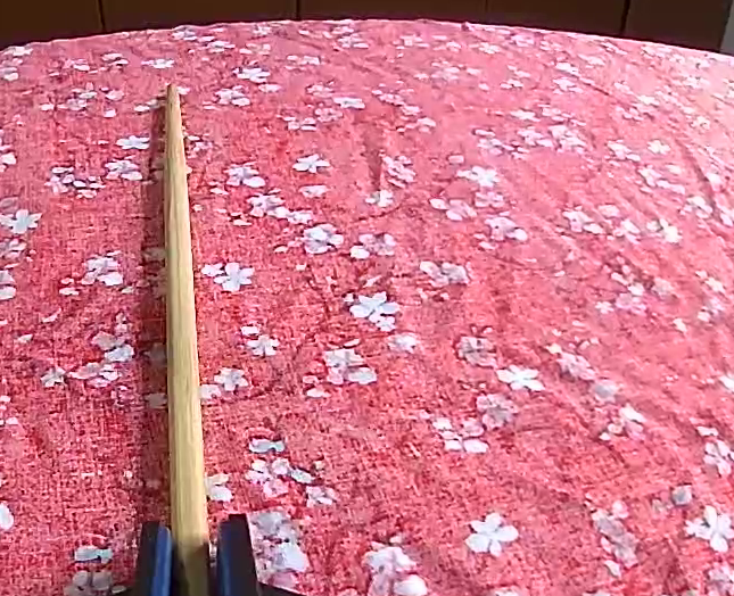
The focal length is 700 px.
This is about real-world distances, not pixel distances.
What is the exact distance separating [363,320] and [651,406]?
7.5cm

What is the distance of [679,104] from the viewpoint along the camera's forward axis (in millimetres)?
298

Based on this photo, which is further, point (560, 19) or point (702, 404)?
point (560, 19)

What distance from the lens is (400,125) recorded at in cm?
24.0

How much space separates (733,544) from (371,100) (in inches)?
7.35

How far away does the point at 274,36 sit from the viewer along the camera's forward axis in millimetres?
285

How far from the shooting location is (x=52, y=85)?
0.24 metres

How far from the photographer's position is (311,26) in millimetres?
298

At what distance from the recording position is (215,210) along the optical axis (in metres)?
0.20

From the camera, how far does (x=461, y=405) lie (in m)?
0.16

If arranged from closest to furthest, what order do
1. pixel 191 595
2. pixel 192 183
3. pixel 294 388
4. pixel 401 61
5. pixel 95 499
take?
1. pixel 191 595
2. pixel 95 499
3. pixel 294 388
4. pixel 192 183
5. pixel 401 61

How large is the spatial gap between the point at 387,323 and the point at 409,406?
0.082ft

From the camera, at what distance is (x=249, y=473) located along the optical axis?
0.14 meters

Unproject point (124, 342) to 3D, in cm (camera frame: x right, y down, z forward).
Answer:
(-5.6, 1.0, 15.6)

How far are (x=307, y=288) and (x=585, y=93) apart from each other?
0.18 metres

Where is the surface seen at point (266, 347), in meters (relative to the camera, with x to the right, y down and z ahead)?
(-0.023, 0.011, 0.161)

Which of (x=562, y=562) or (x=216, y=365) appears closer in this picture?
(x=562, y=562)
